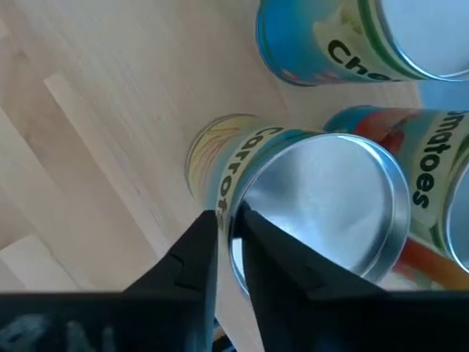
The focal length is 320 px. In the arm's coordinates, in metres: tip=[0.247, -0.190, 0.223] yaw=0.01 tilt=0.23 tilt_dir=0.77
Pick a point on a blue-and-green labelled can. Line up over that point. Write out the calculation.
Blue-and-green labelled can: pixel (447, 146)
Where the gripper would land: (199, 190)
Gap right in the picture ≈ 0.091 m
Gap up in the picture ≈ 0.027 m
Picture right, in the arm's axes = (cos(yaw), sin(yaw)) = (cos(0.01), sin(0.01)) = (1.000, 0.010)
Picture up, in the arm's axes = (-sin(yaw), cos(yaw)) = (-0.010, 1.000)
Move = gap right × picture right + gap up × picture up = 0.091 × (1.000, 0.010) + 0.027 × (-0.010, 1.000) = (0.091, 0.028) m
Target = tip + move = (0.247, -0.190) + (0.091, 0.028) = (0.338, -0.162) m
Length of the move = √(0.091² + 0.028²) = 0.095 m
Lined up before the move (within 0.02 m)? 0.095 ≥ 0.02, so no
